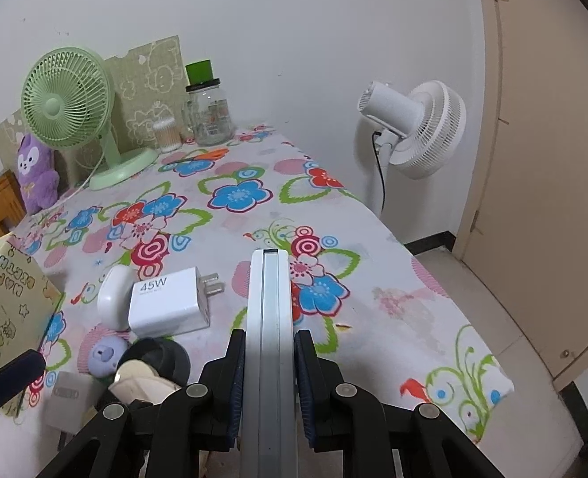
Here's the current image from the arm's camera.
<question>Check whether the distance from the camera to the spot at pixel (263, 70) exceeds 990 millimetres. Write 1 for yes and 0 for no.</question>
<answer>0</answer>
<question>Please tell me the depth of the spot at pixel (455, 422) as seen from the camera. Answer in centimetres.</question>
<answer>Its depth is about 11.2 centimetres.</answer>
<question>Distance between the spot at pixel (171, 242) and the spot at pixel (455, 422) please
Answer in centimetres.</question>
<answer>About 29.6 centimetres.</answer>
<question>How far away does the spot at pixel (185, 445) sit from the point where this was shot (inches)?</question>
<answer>1.9 inches from the camera.</answer>
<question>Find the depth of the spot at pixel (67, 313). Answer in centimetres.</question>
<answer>The spot at pixel (67, 313) sits about 19.9 centimetres away.</answer>
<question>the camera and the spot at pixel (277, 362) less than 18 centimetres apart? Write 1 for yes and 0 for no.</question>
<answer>1</answer>
